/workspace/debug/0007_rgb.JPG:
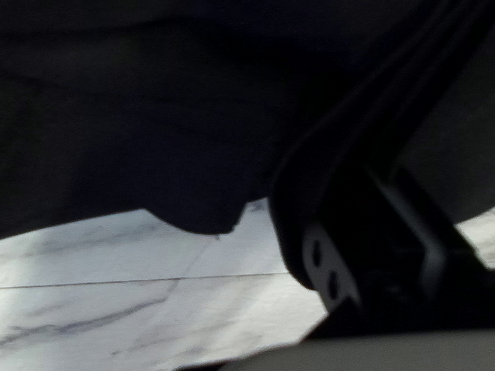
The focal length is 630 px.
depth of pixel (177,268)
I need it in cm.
It's roughly 24 cm from the lens.
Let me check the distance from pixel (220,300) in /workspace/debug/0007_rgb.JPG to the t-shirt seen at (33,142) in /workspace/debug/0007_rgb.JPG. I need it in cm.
About 16 cm apart.
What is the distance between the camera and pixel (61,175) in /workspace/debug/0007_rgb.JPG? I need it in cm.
15 cm or so.
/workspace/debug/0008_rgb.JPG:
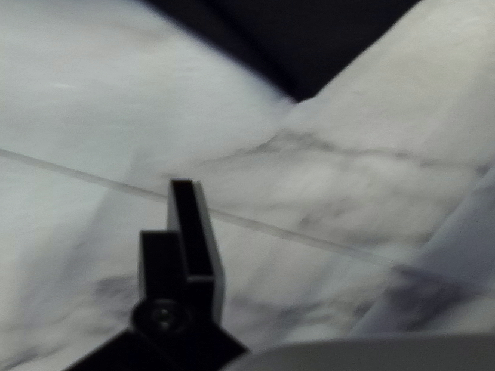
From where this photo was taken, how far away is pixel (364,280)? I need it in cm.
Pixel (364,280) sits about 35 cm away.
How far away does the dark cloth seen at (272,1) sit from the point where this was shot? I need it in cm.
20 cm from the camera.
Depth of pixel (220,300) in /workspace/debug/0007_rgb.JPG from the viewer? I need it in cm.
Looks like 27 cm.
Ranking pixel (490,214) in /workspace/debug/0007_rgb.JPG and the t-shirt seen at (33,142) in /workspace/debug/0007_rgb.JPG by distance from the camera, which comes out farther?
Pixel (490,214) in /workspace/debug/0007_rgb.JPG is farther.
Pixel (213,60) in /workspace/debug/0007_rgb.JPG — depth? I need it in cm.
It's 14 cm away.
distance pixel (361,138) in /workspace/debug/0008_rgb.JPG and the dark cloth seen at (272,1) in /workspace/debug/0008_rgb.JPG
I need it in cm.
I'd say 9 cm.
